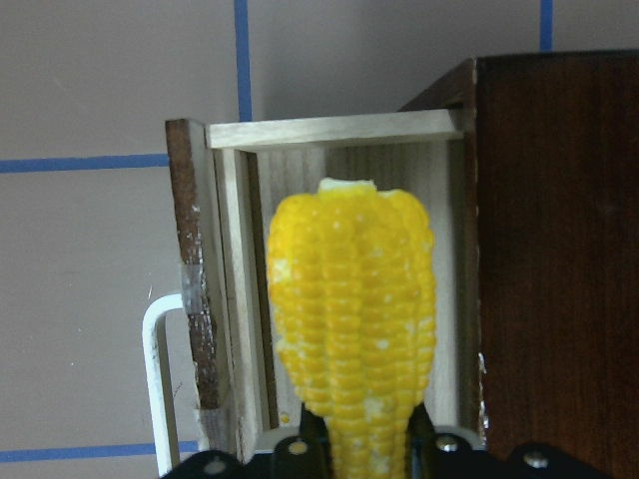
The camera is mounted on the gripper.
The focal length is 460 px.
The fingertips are 22.1 cm off the table.
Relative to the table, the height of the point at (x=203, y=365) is 19.2 cm.
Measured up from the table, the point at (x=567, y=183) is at 21.2 cm.
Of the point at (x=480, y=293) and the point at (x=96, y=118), the point at (x=480, y=293) is higher.
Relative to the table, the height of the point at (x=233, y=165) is 16.3 cm.
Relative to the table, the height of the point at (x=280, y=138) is 17.6 cm.
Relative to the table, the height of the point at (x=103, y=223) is 0.0 cm.
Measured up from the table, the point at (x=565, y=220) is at 21.2 cm.
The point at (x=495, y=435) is 21.2 cm above the table.
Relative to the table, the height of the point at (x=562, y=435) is 21.2 cm.
